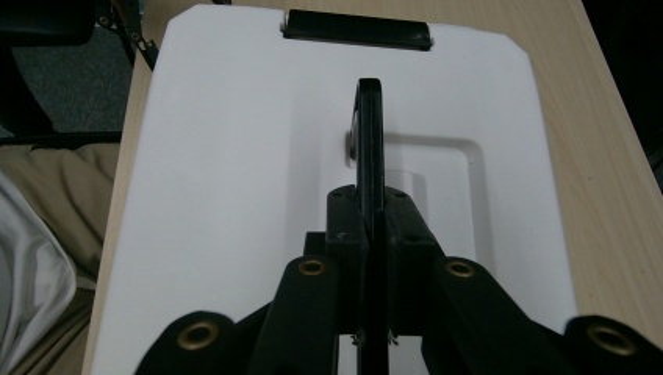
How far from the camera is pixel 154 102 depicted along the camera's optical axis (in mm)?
124

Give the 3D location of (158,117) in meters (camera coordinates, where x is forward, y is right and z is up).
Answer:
(0.121, -0.062, 0.025)

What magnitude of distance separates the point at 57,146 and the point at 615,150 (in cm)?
77.3

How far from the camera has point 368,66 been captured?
14.5cm

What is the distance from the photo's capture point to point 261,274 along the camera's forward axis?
0.104 metres

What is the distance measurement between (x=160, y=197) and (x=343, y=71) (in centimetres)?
8.6

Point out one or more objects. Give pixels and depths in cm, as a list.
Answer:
- black latch [355, 30]: 14.5 cm

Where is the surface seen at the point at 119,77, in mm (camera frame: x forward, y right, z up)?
(1082, -678, 353)

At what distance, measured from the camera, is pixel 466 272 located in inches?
2.67

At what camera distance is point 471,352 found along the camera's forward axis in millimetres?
52

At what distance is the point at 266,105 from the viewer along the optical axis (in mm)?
131

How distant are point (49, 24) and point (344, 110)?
41.2cm

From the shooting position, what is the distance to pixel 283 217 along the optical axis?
11.4 centimetres

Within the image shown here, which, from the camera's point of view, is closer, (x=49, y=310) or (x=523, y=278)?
(x=523, y=278)

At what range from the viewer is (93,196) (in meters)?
0.398

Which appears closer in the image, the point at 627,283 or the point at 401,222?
the point at 401,222

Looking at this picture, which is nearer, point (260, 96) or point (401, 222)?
point (401, 222)

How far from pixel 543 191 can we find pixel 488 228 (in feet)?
0.099
